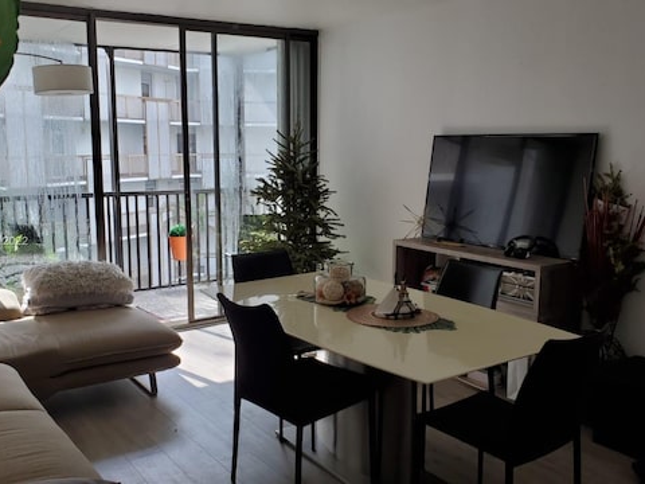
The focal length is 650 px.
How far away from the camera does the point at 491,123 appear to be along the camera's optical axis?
13.8 ft

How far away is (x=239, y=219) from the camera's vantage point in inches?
213

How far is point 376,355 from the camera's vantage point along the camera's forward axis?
2.16 metres

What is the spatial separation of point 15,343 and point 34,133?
1721 millimetres

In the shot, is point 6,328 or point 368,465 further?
point 6,328

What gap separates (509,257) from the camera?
378cm

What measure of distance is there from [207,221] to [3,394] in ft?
9.44

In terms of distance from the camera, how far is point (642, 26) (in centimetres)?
340

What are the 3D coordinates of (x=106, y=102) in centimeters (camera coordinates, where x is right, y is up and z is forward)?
(-158, 102, 472)

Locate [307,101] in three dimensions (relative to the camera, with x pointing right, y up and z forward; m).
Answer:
(-0.13, 1.20, 5.59)

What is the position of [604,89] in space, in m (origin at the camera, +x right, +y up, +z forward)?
(1.50, 0.82, 3.59)

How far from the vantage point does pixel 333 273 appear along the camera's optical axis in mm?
2880

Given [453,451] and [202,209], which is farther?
[202,209]

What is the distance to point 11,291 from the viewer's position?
4205mm

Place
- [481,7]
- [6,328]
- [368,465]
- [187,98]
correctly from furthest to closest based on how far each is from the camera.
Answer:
[187,98] → [481,7] → [6,328] → [368,465]

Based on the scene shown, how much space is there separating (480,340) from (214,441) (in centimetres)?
149

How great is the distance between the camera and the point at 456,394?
381 centimetres

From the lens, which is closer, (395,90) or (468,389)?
(468,389)

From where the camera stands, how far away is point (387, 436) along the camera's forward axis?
265 centimetres

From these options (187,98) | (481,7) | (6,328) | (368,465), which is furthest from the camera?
(187,98)

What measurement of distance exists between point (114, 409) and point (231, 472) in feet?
3.36

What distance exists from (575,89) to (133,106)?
3.22m

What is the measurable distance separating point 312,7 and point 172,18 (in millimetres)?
1064
